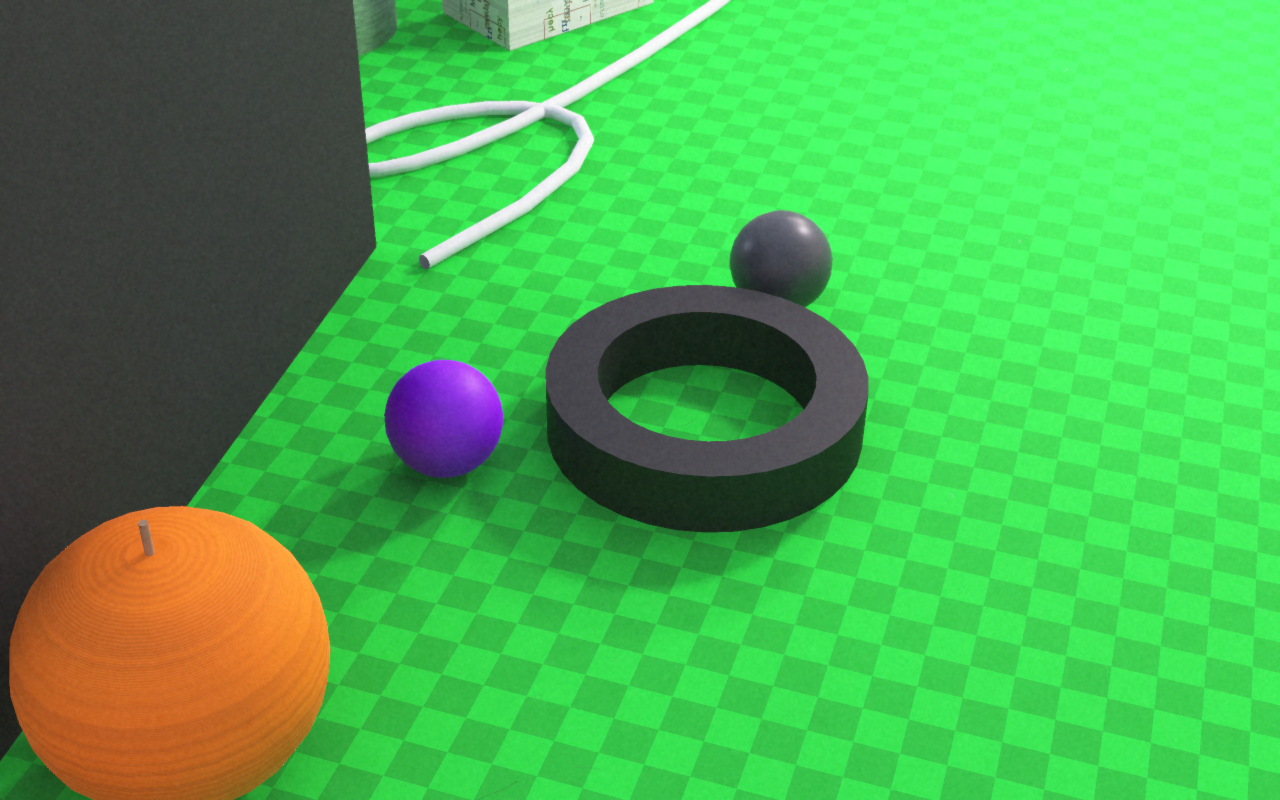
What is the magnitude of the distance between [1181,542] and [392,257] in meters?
0.326

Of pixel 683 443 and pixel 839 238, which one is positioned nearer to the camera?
pixel 683 443

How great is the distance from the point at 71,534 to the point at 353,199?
212 millimetres

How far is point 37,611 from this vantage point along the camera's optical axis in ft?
1.372

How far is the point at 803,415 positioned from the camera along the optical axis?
556mm

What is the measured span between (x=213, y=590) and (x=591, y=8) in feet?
1.673

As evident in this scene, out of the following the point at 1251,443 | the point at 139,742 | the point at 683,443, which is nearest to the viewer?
the point at 139,742

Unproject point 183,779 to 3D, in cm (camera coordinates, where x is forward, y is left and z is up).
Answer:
(41.4, 11.4, -9.5)

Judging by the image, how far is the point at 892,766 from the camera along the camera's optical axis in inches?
18.37

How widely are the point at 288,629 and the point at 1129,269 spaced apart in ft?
1.313

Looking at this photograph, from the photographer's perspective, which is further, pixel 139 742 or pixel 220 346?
pixel 220 346

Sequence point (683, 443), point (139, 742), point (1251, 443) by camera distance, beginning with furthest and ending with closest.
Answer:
point (1251, 443), point (683, 443), point (139, 742)

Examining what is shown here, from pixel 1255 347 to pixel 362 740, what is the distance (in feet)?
1.223

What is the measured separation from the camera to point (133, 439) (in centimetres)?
50.8

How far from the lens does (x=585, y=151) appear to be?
74.0 centimetres

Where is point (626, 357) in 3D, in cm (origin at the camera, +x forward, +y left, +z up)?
(60.2, 0.5, 1.5)

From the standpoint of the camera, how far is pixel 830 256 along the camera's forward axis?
633 mm

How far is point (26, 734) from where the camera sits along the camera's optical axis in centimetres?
42.4

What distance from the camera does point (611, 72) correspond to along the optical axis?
0.803m

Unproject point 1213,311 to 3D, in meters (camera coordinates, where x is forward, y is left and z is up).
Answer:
(0.653, -0.226, 0.035)

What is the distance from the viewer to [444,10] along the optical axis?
864 millimetres

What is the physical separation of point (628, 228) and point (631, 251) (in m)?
0.018

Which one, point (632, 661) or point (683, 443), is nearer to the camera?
point (632, 661)
